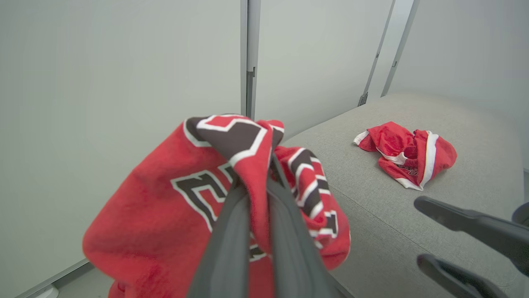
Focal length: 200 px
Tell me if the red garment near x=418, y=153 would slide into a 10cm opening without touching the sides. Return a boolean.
false
